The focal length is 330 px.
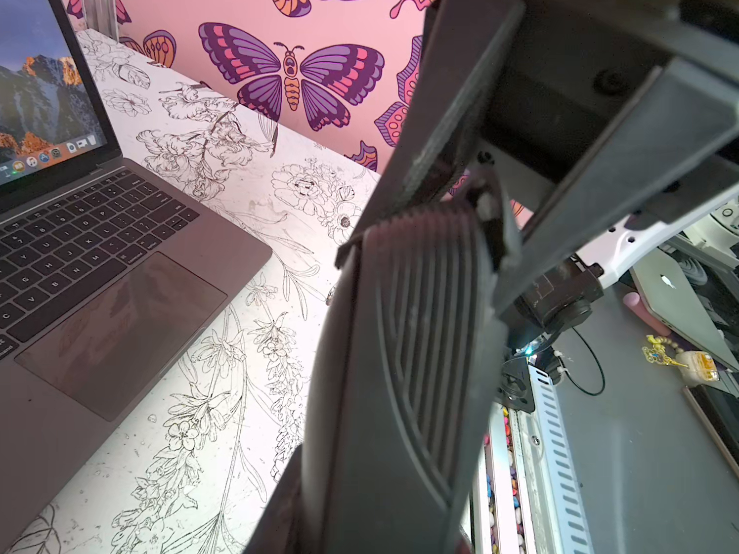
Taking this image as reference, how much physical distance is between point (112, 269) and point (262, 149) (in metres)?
0.287

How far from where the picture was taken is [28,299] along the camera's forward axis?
258mm

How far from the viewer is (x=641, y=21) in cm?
8.0

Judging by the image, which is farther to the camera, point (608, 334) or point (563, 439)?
point (608, 334)

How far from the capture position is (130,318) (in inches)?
11.02

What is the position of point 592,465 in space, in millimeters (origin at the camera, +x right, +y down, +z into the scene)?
(259, 205, 396)

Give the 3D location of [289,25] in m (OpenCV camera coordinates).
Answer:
(-0.130, -0.378, 0.531)

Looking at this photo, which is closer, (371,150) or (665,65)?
(665,65)

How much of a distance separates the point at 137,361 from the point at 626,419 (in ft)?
1.926

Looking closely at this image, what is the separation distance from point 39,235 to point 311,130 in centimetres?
45.0

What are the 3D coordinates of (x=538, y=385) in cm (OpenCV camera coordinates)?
(21.6, 13.1, 43.6)

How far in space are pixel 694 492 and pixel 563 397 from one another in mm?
189

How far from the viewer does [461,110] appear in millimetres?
92

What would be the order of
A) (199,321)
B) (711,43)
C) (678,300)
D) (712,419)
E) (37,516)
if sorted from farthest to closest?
(678,300)
(712,419)
(199,321)
(37,516)
(711,43)

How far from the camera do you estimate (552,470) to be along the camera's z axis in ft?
1.205

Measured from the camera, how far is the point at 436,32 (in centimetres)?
8.9

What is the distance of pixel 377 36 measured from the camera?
52.0cm

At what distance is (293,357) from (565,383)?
0.369 m

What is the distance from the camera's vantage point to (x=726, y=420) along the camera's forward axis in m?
0.520

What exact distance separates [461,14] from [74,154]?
42.4 cm

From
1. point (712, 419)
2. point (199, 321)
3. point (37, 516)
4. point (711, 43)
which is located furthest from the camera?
point (712, 419)

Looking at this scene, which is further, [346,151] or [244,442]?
[346,151]

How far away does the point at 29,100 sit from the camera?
0.296 metres
